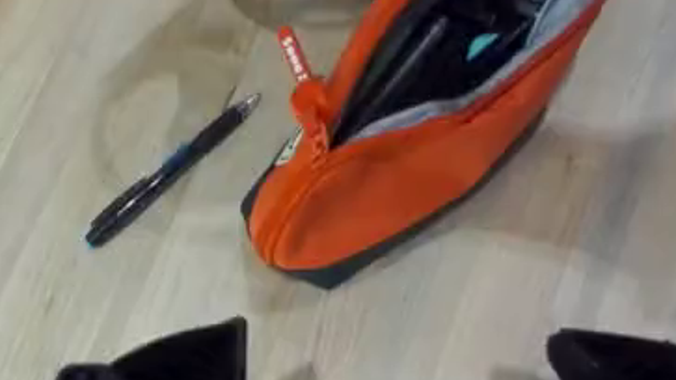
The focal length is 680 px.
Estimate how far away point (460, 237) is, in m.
0.39
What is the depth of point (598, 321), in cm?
36.3
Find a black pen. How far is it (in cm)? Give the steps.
Location: (129, 205)
Edge pixels: (87, 242), (256, 93)
Span in the image = √((256 − 87)² + (242 − 93)²) = 225 px
Actual span ≈ 14.5 cm
Depth = focal length × actual span / span in the image = 680 × 14.5 / 225 = 43.8 cm
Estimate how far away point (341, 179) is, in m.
0.32
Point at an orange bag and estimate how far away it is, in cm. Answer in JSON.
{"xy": [352, 192], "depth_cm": 33.2}
